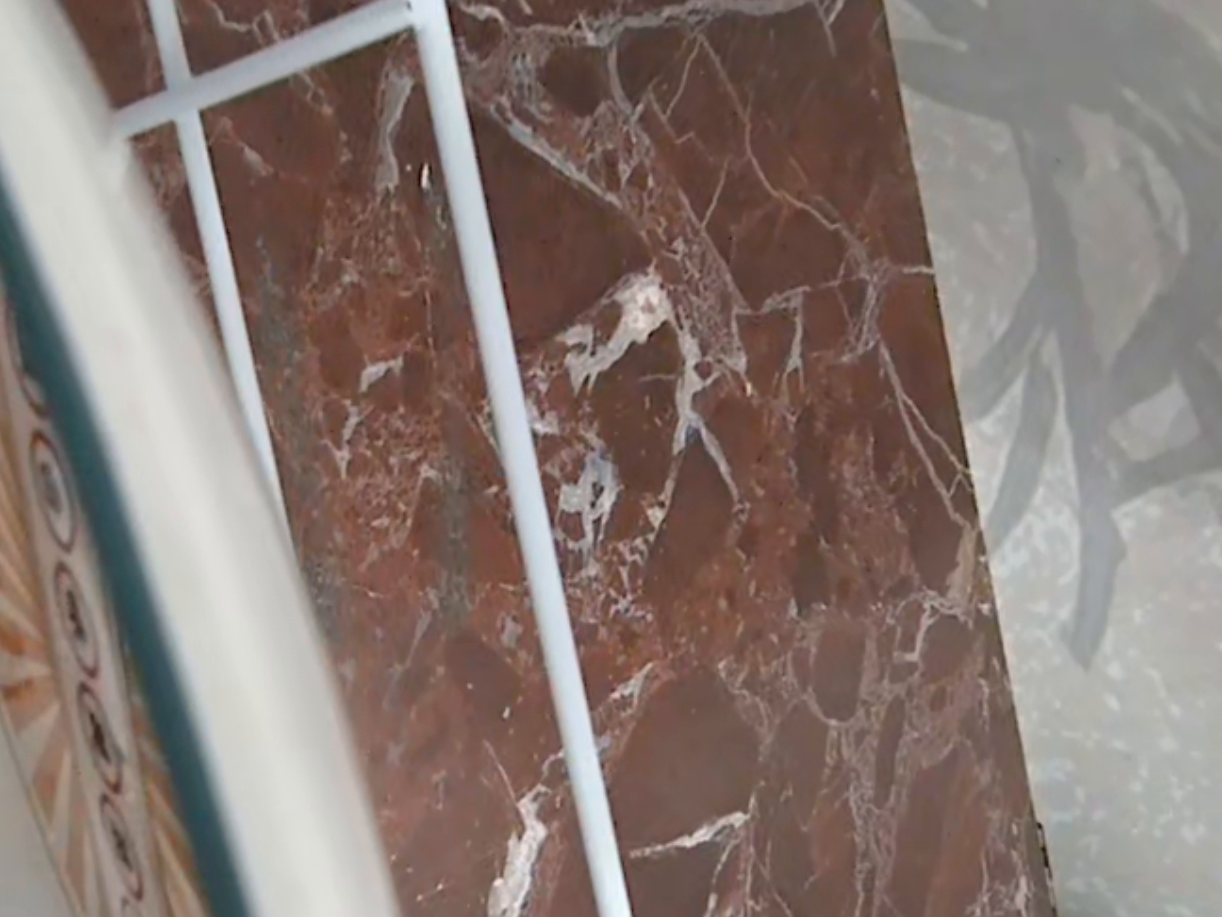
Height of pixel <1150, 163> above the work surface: 2.1 in
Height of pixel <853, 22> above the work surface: 0.0 in
